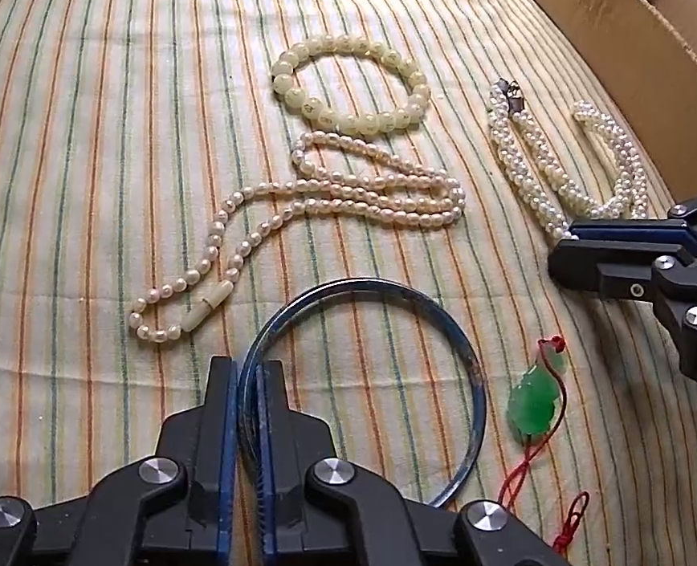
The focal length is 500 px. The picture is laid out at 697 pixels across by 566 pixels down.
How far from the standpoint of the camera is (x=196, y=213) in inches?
5.55

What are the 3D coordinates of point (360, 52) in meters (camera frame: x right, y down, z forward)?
(0.008, -0.098, 0.197)

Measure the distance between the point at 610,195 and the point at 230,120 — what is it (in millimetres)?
168

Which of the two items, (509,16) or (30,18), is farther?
(509,16)

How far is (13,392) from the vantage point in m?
0.103

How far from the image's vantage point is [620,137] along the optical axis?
0.212m

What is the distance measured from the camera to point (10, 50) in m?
0.147

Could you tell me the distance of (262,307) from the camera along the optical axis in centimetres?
13.5

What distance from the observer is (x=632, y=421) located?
6.11 inches

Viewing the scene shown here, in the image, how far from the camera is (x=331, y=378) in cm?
13.2

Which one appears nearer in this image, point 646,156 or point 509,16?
point 646,156

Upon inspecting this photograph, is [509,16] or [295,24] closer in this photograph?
[295,24]

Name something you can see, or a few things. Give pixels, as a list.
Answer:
- thin blue bangle (449, 335)
- pale yellow bead bracelet (348, 83)
- thin pearl strand (320, 207)

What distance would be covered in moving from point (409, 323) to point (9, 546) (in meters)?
0.117

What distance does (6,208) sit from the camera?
0.122 meters

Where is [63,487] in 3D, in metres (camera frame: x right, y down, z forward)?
(-0.066, 0.052, 0.098)

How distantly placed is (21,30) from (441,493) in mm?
228

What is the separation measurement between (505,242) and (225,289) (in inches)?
3.88
